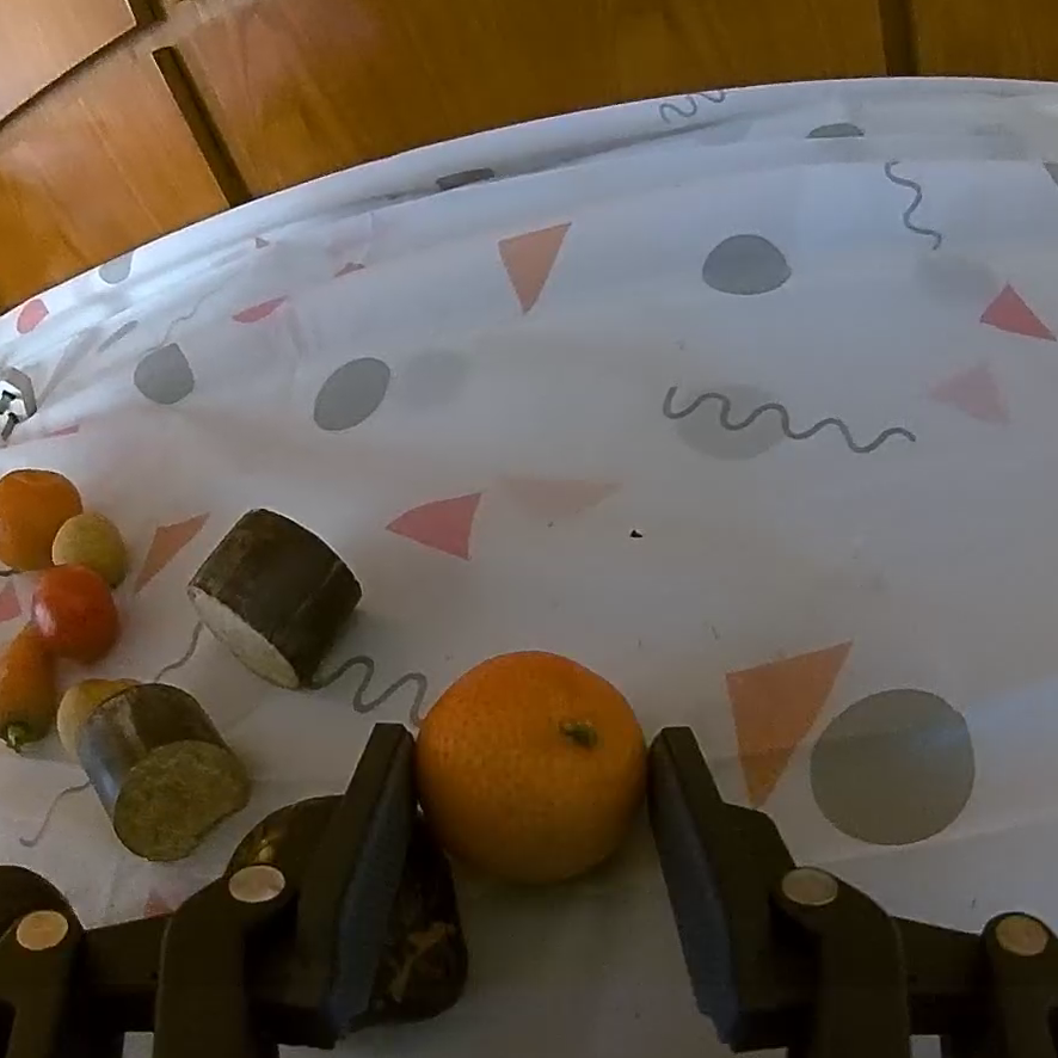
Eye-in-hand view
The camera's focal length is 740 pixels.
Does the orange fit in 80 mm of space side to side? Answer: Yes.
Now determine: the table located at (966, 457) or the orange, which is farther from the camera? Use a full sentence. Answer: Out of the table and the orange, the one further from the camera is the table.
